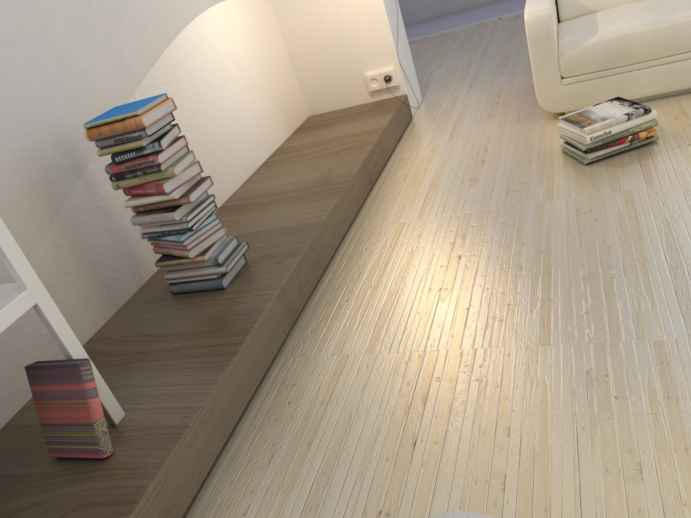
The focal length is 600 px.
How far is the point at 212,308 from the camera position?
2.11 m

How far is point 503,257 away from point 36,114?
5.62 ft

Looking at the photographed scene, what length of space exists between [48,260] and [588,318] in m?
1.76

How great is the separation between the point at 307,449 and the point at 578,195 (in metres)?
1.48

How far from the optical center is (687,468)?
1228 mm

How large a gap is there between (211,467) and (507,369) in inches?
33.7

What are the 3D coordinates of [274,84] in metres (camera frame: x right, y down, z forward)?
(-0.44, -1.09, 3.73)

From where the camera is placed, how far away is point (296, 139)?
12.1 ft

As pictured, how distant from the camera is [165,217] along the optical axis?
2.08 meters

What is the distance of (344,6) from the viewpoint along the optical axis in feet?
12.1

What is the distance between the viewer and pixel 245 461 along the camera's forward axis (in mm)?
1632

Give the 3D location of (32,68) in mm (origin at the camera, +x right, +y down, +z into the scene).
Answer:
(-1093, -666, 2090)

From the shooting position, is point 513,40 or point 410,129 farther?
point 513,40

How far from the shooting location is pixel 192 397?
1.68 meters

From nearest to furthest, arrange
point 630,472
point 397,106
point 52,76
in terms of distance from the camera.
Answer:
1. point 630,472
2. point 52,76
3. point 397,106

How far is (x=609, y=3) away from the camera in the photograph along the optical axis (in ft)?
10.6

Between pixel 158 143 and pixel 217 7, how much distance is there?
156 centimetres

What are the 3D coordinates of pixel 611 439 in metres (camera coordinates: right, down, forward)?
(0.60, 0.40, 1.34)

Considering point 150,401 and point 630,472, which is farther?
point 150,401

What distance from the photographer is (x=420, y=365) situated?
176cm

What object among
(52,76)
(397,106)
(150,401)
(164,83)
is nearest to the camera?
(150,401)

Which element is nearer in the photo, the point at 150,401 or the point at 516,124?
the point at 150,401

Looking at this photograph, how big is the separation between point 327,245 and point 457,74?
2648 mm
